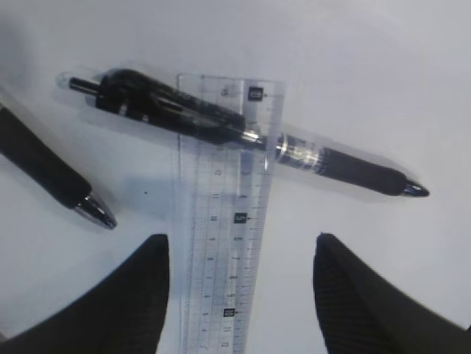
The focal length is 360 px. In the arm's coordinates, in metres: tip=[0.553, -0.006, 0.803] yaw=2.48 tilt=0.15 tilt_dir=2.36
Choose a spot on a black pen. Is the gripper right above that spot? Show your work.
Black pen: pixel (20, 145)
Spot straight below the gripper: (230, 216)
Error right in the image ≈ -0.069 m
Error up in the image ≈ 0.036 m
Image right, in the arm's axes = (cos(yaw), sin(yaw)) = (cos(2.48), sin(2.48)) = (-0.789, 0.614)
Image up, in the arm's axes = (-sin(yaw), cos(yaw)) = (-0.614, -0.789)
Move = error right × image right + error up × image up = -0.069 × (-0.789, 0.614) + 0.036 × (-0.614, -0.789) = (0.032, -0.071) m
Target = tip + move = (0.553, -0.006) + (0.032, -0.071) = (0.585, -0.077) m
Length of the move = √(0.032² + (-0.071)²) = 0.078 m
Lined up (within 0.02 m)? 0.078 ≥ 0.02, so no
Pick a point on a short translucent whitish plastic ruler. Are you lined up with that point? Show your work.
Short translucent whitish plastic ruler: pixel (226, 178)
Spot straight below the gripper: (230, 216)
Error right in the image ≈ -0.002 m
Error up in the image ≈ 0.017 m
Image right, in the arm's axes = (cos(yaw), sin(yaw)) = (cos(2.48), sin(2.48)) = (-0.789, 0.614)
Image up, in the arm's axes = (-sin(yaw), cos(yaw)) = (-0.614, -0.789)
Move = error right × image right + error up × image up = -0.002 × (-0.789, 0.614) + 0.017 × (-0.614, -0.789) = (-0.009, -0.015) m
Target = tip + move = (0.553, -0.006) + (-0.009, -0.015) = (0.544, -0.021) m
Length of the move = √((-0.009)² + (-0.015)²) = 0.017 m
Lined up (within 0.02 m)? 0.017 < 0.02, so yes
